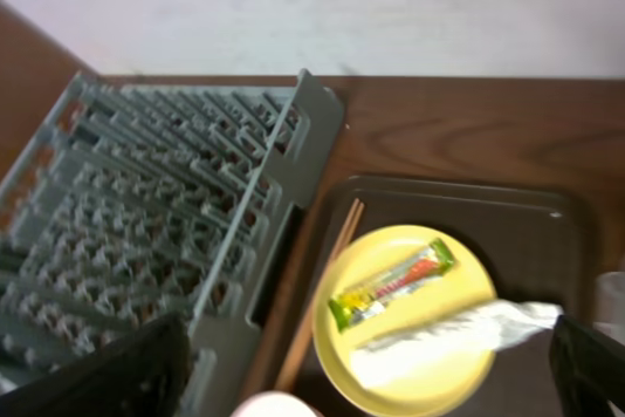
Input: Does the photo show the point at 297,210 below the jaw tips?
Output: No.
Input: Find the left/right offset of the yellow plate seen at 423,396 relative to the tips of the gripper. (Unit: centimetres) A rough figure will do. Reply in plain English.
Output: My estimate is 5 cm right.
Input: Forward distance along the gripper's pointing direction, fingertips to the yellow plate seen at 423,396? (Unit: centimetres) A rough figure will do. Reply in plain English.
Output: About 17 cm along the axis.
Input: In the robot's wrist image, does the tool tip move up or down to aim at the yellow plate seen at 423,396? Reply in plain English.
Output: Should be down.
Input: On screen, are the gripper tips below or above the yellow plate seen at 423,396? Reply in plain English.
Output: In the photo, the gripper tips are above the yellow plate seen at 423,396.
